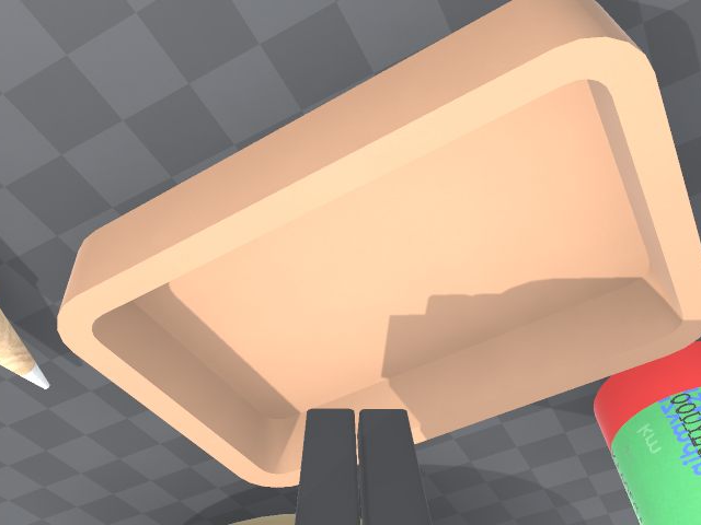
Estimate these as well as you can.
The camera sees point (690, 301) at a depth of one hundred fifty-four millimetres.
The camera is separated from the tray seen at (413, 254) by one hundred sixty-two millimetres.
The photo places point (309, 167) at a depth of one hundred twenty-four millimetres.
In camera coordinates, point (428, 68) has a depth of one hundred twenty-five millimetres.
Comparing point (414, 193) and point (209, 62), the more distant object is point (414, 193).
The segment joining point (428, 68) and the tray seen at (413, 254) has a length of fifty millimetres.
